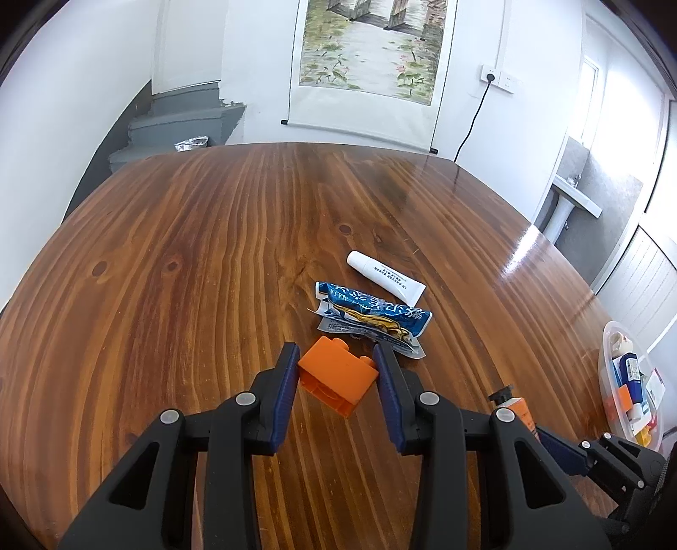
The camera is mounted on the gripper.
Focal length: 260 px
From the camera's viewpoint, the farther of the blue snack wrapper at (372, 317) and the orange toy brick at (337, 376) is the blue snack wrapper.
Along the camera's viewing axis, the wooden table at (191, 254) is 25.1 centimetres out.
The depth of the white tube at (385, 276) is 23.7 centimetres.
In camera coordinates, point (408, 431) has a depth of 6.6 centimetres.
